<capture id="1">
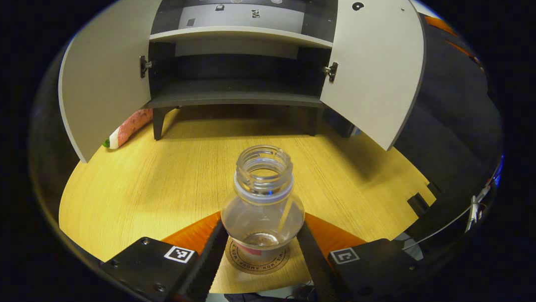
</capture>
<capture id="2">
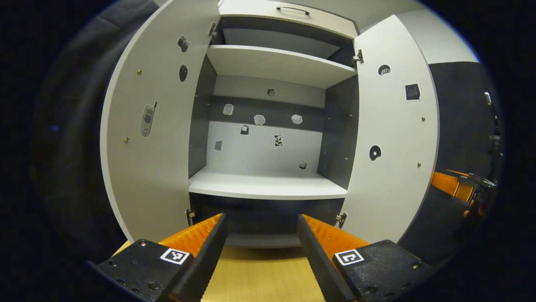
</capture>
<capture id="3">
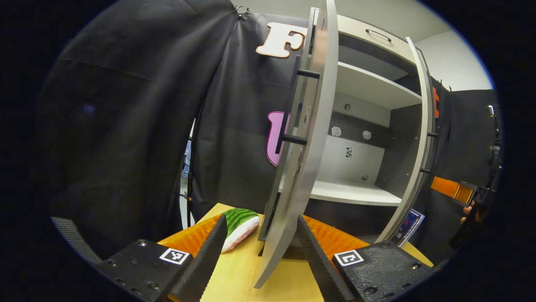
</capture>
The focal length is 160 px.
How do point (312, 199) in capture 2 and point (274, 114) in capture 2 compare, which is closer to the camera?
Point (312, 199) in capture 2.

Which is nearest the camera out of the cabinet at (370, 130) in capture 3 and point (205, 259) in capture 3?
Point (205, 259) in capture 3.

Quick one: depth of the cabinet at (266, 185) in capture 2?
441 mm.

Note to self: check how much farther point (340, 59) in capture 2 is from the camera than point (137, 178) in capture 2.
331 mm.

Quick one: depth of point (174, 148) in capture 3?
534 mm.

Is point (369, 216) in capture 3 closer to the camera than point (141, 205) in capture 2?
No.

